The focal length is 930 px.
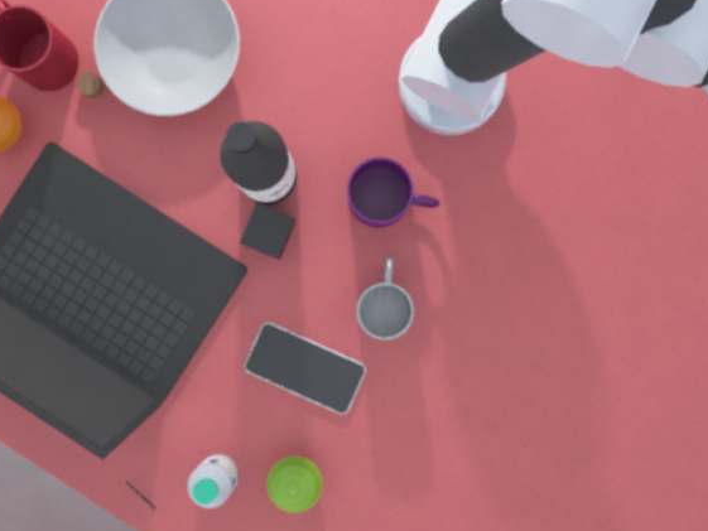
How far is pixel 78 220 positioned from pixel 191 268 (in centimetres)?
16.3

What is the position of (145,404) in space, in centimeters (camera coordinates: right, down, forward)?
(-26.7, 17.8, 118.7)

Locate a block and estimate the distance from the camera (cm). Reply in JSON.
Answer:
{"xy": [268, 231], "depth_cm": 119.9}

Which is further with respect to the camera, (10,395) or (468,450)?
(468,450)

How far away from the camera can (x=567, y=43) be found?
0.747 m

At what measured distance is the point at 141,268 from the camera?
1227 mm

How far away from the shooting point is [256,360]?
1225 mm

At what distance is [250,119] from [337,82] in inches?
4.95

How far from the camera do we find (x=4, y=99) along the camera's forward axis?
47.43 inches

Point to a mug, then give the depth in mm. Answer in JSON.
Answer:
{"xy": [383, 193], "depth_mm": 1238}

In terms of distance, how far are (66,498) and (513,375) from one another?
0.965 m

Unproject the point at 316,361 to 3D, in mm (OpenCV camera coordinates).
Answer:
(-50, 126, 1225)

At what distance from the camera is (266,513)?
122.6 centimetres

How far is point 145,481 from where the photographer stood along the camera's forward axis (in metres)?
1.228

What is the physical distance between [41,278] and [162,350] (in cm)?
18.8

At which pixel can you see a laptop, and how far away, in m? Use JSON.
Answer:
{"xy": [76, 303], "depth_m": 1.225}

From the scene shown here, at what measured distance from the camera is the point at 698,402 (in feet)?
4.036

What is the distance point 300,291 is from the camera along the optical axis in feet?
4.058
